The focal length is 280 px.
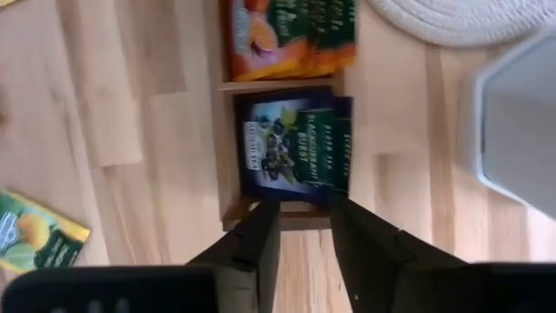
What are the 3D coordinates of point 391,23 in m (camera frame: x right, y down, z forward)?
(0.078, -0.096, 0.202)

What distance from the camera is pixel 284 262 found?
0.229 metres

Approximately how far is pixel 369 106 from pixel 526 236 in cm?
16.4

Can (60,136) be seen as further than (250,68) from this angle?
Yes

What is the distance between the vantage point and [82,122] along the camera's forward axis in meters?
0.217

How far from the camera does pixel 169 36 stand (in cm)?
20.7

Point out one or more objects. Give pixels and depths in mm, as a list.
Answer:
- dark blue-black packet (295,149): 168 mm

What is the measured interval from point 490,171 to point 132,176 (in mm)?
260

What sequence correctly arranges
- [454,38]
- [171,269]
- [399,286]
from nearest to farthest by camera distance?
[171,269] < [399,286] < [454,38]

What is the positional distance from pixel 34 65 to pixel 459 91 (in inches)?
12.60

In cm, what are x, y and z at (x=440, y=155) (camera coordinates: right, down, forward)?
(12.0, -0.1, 21.5)

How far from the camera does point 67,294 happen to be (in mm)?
35

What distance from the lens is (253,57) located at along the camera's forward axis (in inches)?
6.36

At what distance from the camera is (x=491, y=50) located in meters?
0.201

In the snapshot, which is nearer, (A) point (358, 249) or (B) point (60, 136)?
(A) point (358, 249)

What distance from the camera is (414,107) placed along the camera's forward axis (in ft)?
0.690

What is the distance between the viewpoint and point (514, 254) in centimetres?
22.5

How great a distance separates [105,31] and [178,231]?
162mm
